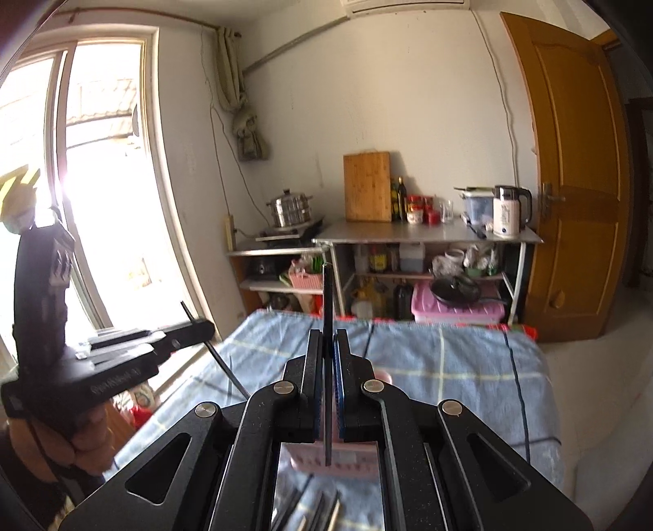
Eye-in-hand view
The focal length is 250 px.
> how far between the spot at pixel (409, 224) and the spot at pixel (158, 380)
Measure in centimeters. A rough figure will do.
185 cm
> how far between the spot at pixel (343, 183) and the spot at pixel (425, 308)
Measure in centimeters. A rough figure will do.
95 cm
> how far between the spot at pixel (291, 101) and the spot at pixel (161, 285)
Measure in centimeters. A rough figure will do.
318 cm
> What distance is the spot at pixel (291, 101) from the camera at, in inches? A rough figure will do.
58 in
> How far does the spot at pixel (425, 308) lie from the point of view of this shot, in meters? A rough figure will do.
1.28 m
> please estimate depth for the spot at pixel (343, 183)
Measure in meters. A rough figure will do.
1.61 m
